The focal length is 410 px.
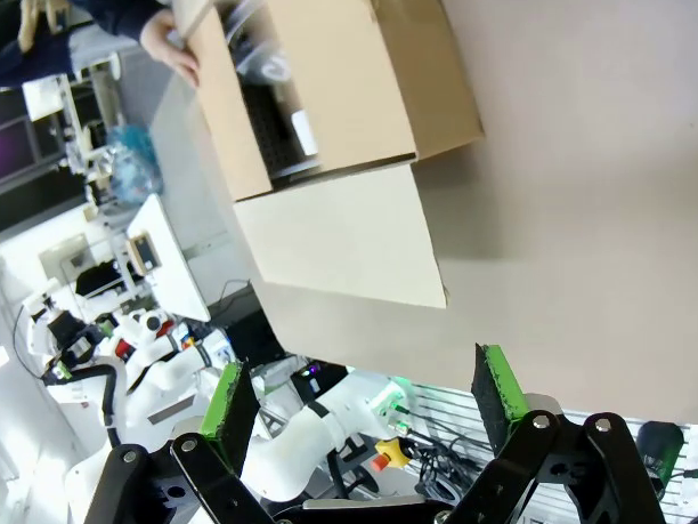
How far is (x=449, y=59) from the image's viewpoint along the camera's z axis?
32.4cm

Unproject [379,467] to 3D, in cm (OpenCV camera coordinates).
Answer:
(7.7, 51.7, 96.1)

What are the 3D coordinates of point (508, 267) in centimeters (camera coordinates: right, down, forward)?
(15.9, 0.5, 39.6)

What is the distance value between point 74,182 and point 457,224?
5.994 metres

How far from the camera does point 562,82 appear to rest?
0.277m

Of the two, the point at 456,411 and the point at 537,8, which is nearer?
the point at 537,8

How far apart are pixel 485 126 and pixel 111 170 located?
431.7 cm

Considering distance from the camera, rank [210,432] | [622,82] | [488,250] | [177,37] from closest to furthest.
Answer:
[210,432] < [622,82] < [488,250] < [177,37]

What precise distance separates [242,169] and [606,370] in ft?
1.567

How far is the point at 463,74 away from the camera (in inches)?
13.30

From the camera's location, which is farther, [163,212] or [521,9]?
[163,212]

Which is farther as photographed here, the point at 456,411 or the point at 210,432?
the point at 456,411

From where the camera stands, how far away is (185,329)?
2.216m

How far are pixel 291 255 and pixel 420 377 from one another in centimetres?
26.4

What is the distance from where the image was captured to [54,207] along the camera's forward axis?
472.3 cm

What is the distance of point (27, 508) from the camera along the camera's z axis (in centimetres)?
205.9

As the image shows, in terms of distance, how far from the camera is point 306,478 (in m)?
0.729

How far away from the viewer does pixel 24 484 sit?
7.490ft

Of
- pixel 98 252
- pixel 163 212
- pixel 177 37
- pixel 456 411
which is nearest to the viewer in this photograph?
pixel 177 37

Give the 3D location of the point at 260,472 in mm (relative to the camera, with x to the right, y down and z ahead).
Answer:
(-164, 391, 696)

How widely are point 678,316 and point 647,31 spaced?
0.744 ft

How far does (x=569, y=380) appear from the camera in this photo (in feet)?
1.257

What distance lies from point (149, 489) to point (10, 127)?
6358mm
